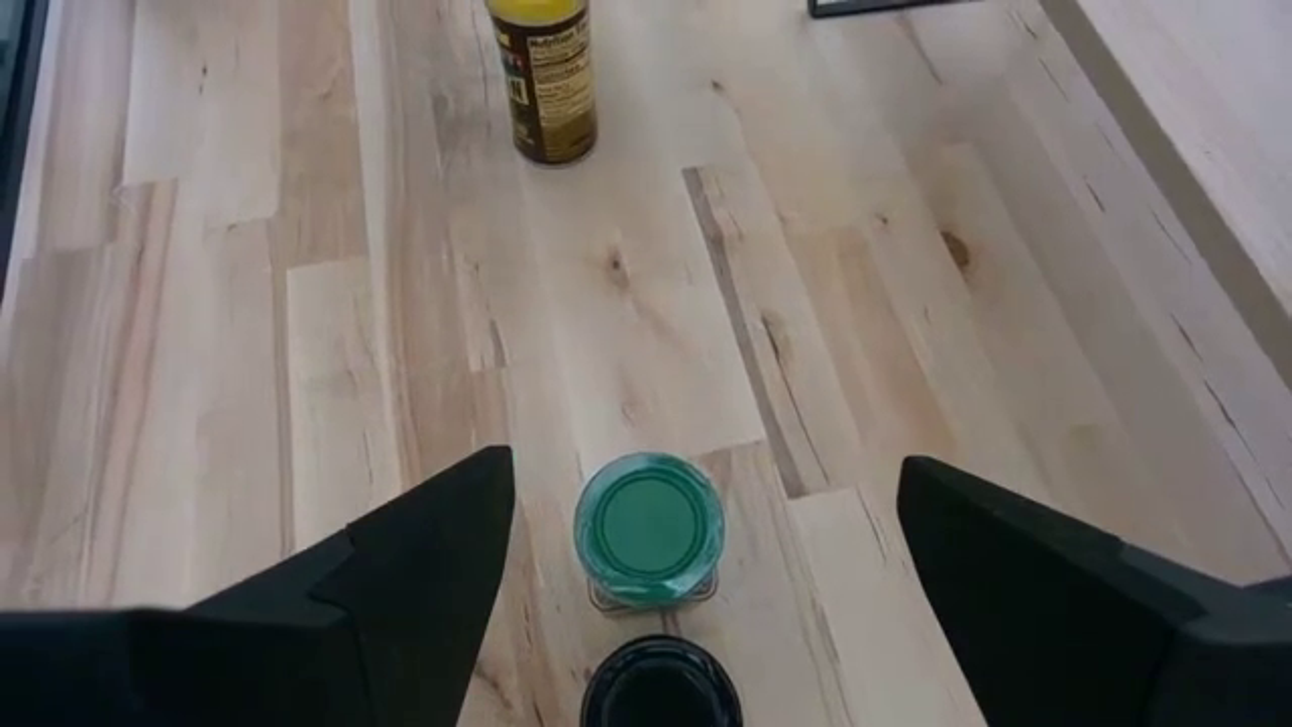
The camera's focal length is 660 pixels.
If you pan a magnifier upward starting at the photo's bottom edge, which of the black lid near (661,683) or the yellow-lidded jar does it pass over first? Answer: the black lid
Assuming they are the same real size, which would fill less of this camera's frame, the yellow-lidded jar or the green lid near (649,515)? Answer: the yellow-lidded jar
